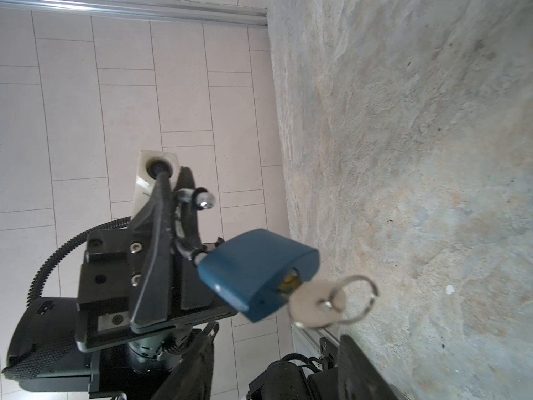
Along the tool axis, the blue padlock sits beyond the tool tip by 9 mm.
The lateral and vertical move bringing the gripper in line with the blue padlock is 7 mm to the left and 29 mm up.
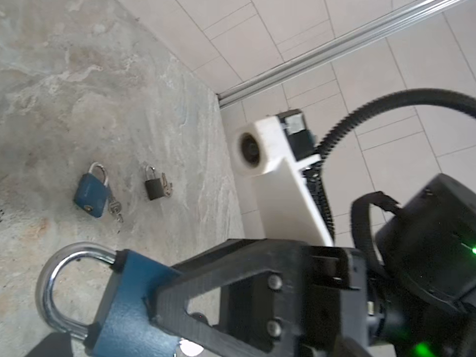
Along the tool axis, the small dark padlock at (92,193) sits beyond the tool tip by 262 mm.
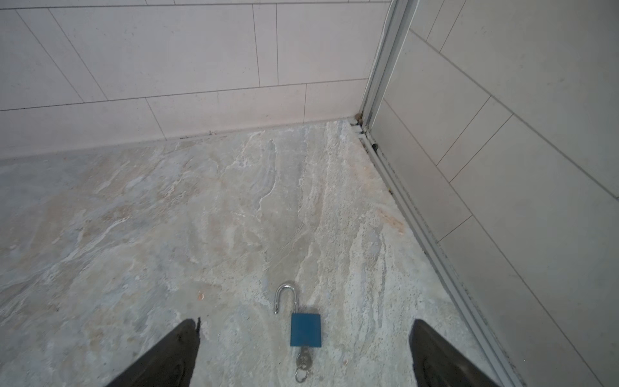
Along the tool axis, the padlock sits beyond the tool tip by 111 mm.
